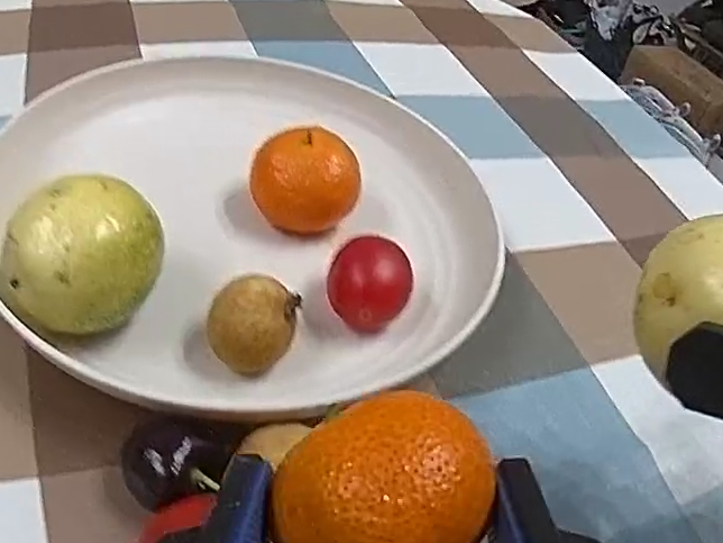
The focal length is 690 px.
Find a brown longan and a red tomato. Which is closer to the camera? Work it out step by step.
Brown longan: at (253, 325), depth: about 21.0 cm
Red tomato: at (371, 283), depth: about 23.2 cm
Depths: 21.0 < 23.2
Answer: brown longan
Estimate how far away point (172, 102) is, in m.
0.316
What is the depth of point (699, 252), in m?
0.142
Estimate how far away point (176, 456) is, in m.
0.179
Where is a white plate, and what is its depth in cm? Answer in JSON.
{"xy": [455, 199], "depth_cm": 29.0}
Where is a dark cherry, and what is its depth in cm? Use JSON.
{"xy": [165, 463], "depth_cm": 17.7}
